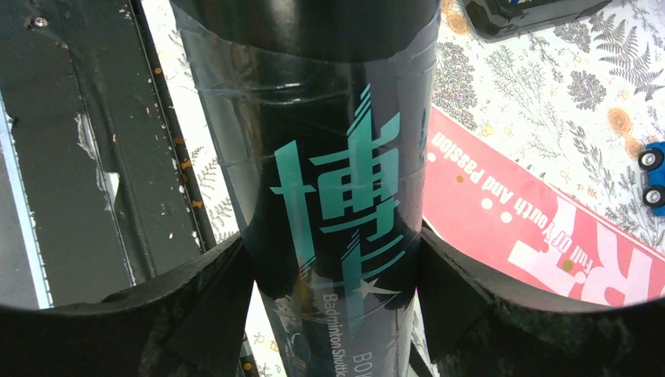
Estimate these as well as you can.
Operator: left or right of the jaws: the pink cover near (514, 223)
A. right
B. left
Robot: A
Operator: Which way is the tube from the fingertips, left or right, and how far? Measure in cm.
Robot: Left by 0.4 centimeters.
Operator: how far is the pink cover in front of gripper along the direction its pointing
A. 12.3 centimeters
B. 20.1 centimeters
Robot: A
